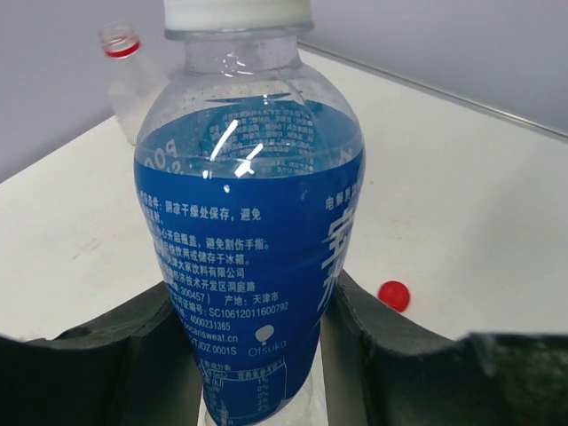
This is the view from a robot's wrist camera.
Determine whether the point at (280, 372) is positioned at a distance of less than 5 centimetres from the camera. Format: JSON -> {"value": false}
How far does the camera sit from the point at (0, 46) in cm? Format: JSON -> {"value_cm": 46.6}
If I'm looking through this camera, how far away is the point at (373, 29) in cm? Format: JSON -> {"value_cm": 68.5}
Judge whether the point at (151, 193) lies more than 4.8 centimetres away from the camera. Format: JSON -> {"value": true}
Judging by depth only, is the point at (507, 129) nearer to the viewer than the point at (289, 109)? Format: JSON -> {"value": false}
